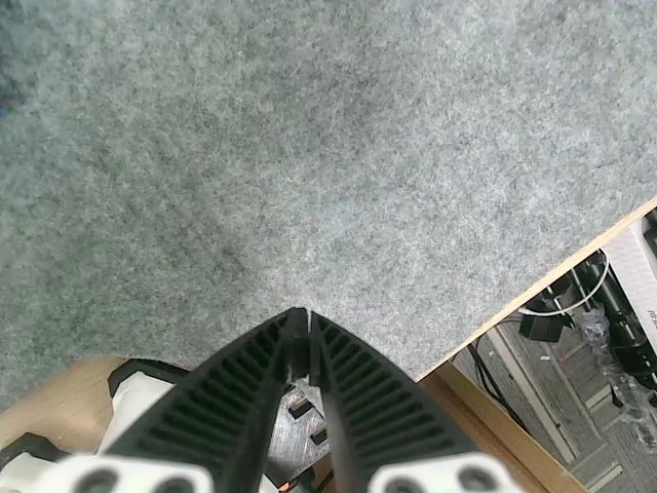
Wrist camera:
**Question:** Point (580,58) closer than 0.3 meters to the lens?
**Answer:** Yes.

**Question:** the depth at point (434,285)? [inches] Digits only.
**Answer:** 8.4

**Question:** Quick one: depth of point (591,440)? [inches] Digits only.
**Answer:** 43.4

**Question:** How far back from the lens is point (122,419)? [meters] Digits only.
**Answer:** 0.181

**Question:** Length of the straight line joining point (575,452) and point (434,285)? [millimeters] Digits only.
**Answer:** 1128

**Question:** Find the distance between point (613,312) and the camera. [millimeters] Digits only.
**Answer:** 945

